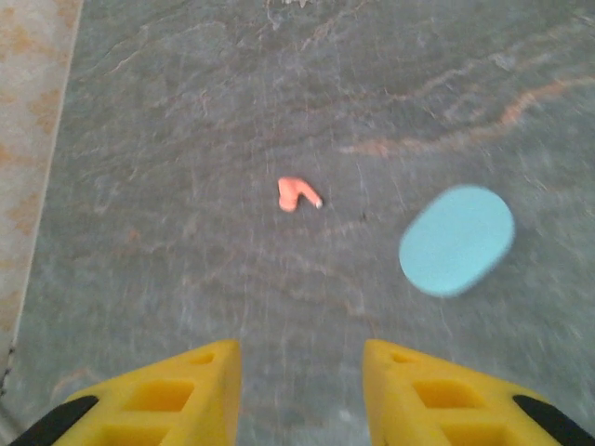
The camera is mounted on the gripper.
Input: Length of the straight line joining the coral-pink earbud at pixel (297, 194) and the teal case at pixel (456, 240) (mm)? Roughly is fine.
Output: 107 millimetres
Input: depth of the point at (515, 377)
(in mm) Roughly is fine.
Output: 182 millimetres
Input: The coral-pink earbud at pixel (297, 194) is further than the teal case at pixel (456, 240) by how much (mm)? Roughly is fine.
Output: 67 millimetres
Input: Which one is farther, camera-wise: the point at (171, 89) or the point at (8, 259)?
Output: the point at (8, 259)
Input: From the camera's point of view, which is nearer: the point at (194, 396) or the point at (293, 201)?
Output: the point at (194, 396)
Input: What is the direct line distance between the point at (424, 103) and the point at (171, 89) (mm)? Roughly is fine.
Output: 223 millimetres
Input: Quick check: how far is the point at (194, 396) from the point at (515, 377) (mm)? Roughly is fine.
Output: 181 millimetres
